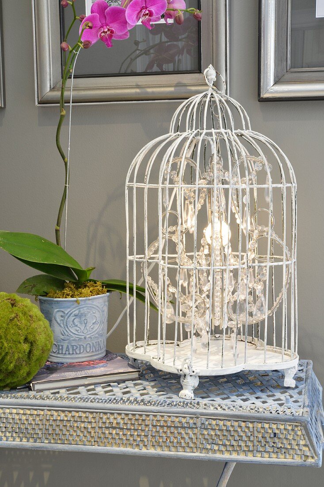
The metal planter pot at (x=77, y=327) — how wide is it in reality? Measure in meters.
0.111
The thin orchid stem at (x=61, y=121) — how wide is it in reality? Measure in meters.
0.005
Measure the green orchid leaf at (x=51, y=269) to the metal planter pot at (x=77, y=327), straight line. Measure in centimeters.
11.0
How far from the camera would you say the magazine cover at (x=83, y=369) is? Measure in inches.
48.8
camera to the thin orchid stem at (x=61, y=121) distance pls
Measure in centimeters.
133.7
